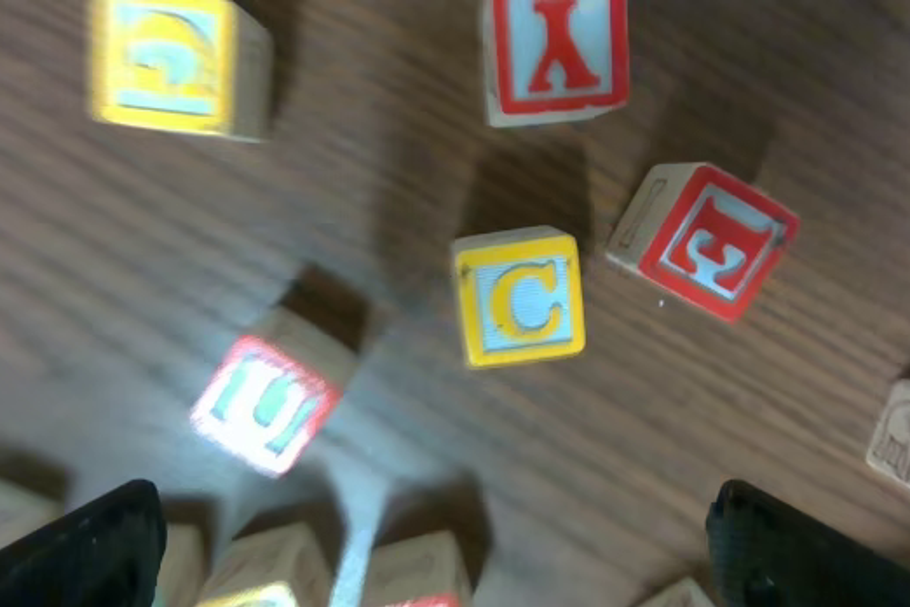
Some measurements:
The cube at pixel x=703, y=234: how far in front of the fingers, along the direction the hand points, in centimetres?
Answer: about 6.0 cm
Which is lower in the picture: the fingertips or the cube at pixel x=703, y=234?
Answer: the fingertips
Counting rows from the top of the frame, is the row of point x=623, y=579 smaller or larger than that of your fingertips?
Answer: larger
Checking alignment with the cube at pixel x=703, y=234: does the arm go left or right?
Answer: right
